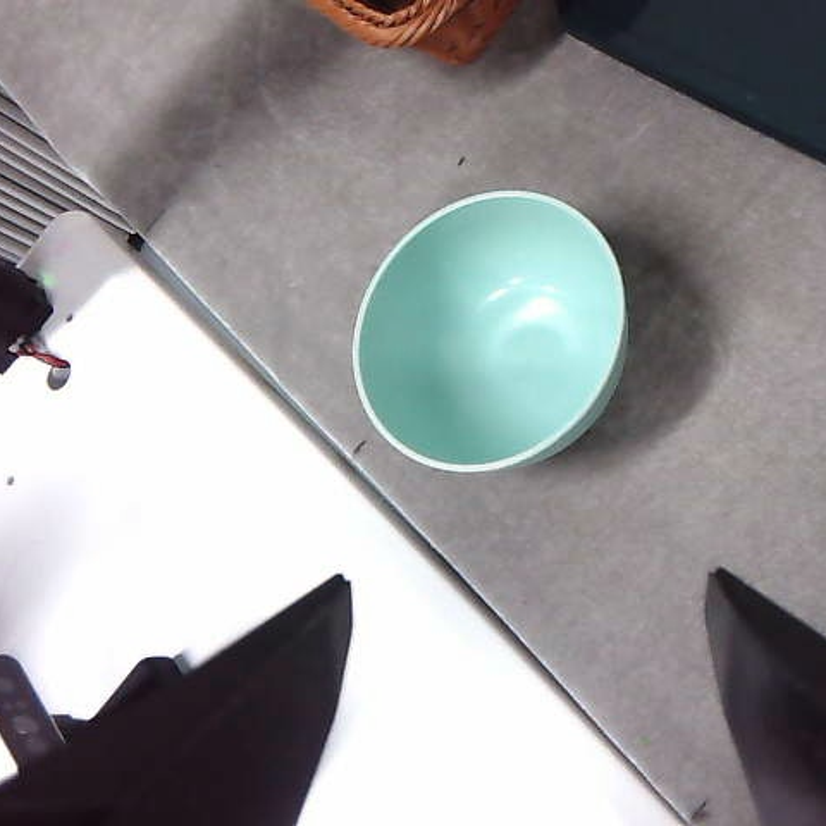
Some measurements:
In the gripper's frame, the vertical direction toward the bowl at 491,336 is down.
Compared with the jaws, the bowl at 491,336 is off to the left.
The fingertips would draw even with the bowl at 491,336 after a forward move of 24.9 centimetres.
